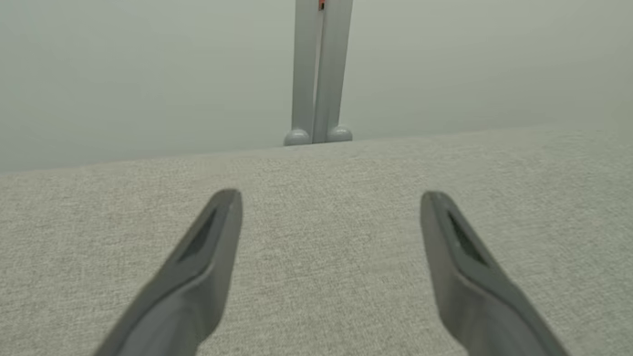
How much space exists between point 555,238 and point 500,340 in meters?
0.225

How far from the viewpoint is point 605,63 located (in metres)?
0.793

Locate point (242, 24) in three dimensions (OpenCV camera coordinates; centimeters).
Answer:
(-9.6, -20.0, 57.7)

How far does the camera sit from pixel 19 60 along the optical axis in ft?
1.715

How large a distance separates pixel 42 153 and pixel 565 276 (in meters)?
0.616

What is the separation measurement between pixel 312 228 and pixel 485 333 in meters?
0.188

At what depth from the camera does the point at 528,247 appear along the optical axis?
0.254m

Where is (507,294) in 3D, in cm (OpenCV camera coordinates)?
(3.2, 2.0, 7.5)

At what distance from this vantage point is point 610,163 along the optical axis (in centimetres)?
36.6

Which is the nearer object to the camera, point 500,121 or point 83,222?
point 83,222

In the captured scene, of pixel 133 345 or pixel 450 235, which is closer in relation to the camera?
pixel 133 345

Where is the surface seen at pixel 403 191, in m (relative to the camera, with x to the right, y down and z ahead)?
(0.059, 0.009, 0.301)

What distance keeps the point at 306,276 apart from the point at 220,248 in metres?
0.142

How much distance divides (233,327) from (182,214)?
0.093 meters

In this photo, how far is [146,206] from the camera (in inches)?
10.58

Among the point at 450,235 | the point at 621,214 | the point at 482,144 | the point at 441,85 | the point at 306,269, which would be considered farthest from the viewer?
the point at 441,85

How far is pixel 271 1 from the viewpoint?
1.880 ft

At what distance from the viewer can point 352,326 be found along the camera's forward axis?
7.80 inches

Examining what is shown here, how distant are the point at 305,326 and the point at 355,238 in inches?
2.69

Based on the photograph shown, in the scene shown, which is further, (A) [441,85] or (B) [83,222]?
(A) [441,85]

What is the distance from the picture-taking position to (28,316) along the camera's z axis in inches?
7.54

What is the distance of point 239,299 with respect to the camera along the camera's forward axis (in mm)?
207

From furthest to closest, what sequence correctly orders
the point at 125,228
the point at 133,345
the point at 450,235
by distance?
the point at 125,228, the point at 450,235, the point at 133,345
